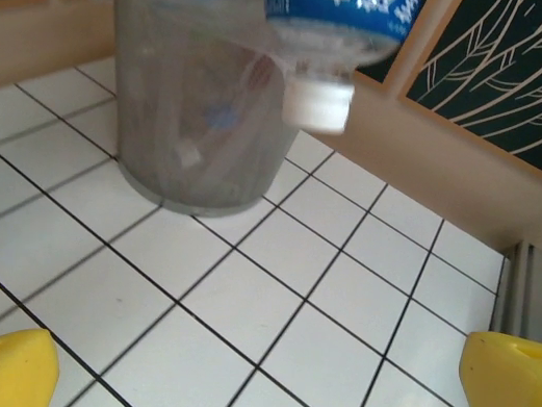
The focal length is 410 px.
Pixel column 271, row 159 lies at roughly 18.4 inches from the camera.
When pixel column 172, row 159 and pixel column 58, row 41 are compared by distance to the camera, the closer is pixel column 172, row 159.
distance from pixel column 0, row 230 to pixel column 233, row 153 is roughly 9.8 inches
